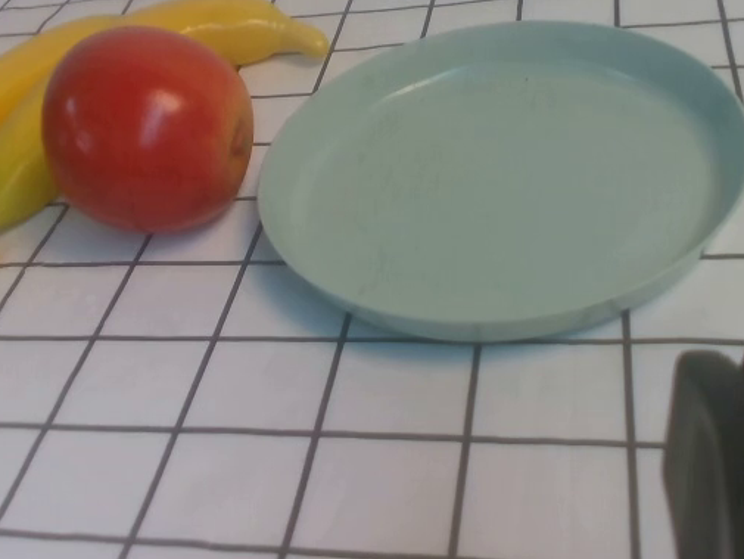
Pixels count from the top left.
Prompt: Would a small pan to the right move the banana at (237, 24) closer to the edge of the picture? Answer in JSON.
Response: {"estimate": "yes"}

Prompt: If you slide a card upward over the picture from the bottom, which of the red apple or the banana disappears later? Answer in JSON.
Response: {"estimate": "the banana"}

